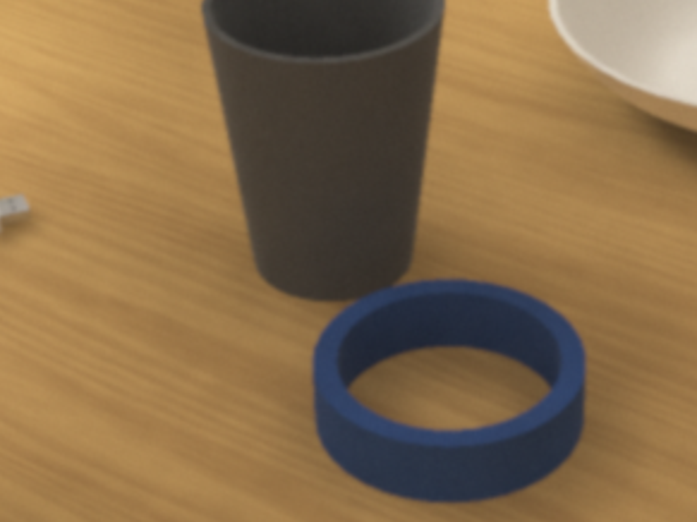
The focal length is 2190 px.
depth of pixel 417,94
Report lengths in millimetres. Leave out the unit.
767
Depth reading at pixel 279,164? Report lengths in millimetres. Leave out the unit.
772
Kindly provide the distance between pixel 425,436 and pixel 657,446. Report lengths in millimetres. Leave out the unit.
85
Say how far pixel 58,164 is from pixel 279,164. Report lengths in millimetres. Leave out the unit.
154
